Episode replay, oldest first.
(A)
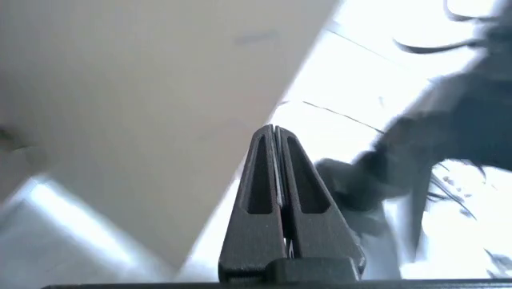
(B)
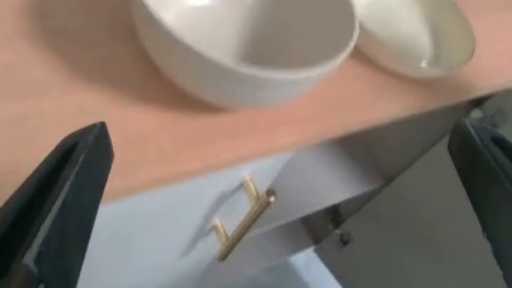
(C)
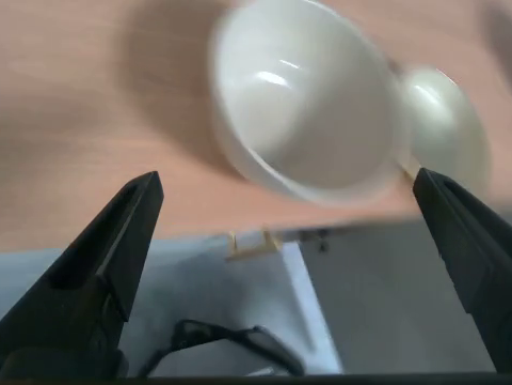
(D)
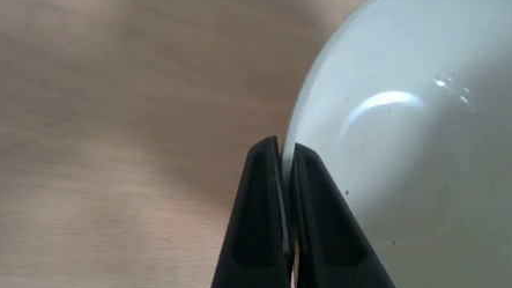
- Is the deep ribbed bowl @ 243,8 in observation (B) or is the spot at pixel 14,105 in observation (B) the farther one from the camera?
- The deep ribbed bowl @ 243,8 in observation (B)
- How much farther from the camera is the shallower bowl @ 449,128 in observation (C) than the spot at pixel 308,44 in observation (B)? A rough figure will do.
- 6 centimetres
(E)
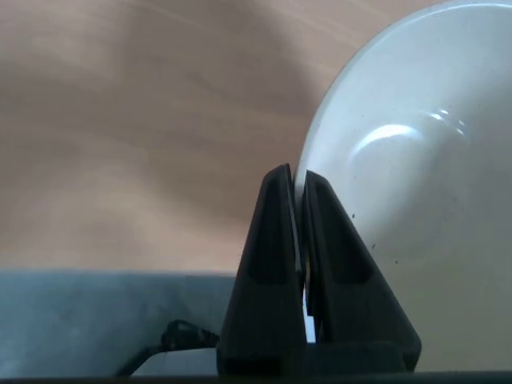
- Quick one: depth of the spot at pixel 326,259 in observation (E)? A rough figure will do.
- 8 centimetres
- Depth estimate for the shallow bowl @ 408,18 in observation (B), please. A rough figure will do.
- 44 centimetres
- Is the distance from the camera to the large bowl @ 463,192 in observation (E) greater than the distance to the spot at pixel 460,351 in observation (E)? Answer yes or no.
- Yes
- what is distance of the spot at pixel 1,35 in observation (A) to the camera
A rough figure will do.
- 35 centimetres
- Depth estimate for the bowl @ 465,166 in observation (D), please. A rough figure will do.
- 17 centimetres
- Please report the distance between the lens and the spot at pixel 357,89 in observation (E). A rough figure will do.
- 13 centimetres
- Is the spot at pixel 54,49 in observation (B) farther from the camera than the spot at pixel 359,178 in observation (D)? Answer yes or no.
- Yes
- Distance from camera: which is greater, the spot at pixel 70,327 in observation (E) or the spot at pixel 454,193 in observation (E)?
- The spot at pixel 70,327 in observation (E)
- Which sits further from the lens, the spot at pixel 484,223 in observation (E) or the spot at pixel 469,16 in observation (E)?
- The spot at pixel 484,223 in observation (E)
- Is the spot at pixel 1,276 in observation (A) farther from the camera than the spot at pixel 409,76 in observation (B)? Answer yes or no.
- Yes
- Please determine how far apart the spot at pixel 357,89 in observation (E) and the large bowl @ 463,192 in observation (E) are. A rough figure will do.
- 8 centimetres
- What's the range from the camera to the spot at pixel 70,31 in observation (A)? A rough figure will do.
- 33 centimetres
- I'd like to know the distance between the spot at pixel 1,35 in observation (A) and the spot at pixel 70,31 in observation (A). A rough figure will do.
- 10 centimetres
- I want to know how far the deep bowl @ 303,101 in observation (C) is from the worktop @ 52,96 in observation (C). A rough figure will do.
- 17 centimetres
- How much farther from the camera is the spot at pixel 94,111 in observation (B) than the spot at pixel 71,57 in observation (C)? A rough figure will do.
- 4 centimetres
